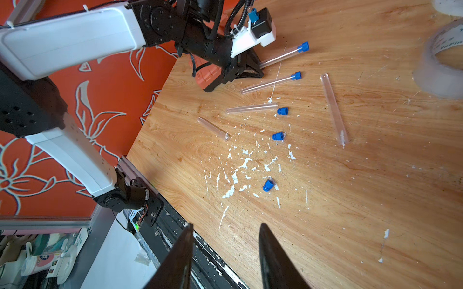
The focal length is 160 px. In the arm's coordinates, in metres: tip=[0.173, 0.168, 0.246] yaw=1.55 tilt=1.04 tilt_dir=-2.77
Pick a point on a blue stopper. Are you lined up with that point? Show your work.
Blue stopper: at (282, 110)
Going straight down, the gripper lands at: (302, 230)
Gap right in the picture: about -0.001 m
Gap up in the picture: about 0.222 m
Picture right, in the arm's axes = (cos(yaw), sin(yaw)) = (cos(1.55), sin(1.55)) = (0.021, 1.000)
Picture up, in the arm's axes = (-sin(yaw), cos(yaw)) = (-1.000, 0.021)
Move = gap right * picture right + gap up * picture up = -0.001 * (0.021, 1.000) + 0.222 * (-1.000, 0.021) = (-0.222, 0.004) m
Target = tip + move = (0.173, 0.168) + (-0.222, 0.004) = (-0.049, 0.172) m
Distance to move = sqrt((-0.222)^2 + 0.004^2) = 0.222 m
Lined up (within 0.02 m)? 0.222 >= 0.02, so no
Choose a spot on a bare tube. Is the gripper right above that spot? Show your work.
Bare tube: at (221, 134)
Going straight down, the gripper lands at: (302, 230)
Gap right in the picture: about -0.173 m
Gap up in the picture: about 0.220 m
Picture right, in the arm's axes = (cos(yaw), sin(yaw)) = (cos(1.55), sin(1.55)) = (0.021, 1.000)
Picture up, in the arm's axes = (-sin(yaw), cos(yaw)) = (-1.000, 0.021)
Move = gap right * picture right + gap up * picture up = -0.173 * (0.021, 1.000) + 0.220 * (-1.000, 0.021) = (-0.224, -0.168) m
Target = tip + move = (0.173, 0.168) + (-0.224, -0.168) = (-0.051, 0.000) m
Distance to move = sqrt((-0.224)^2 + (-0.168)^2) = 0.280 m
Lined up (within 0.02 m)? 0.280 >= 0.02, so no
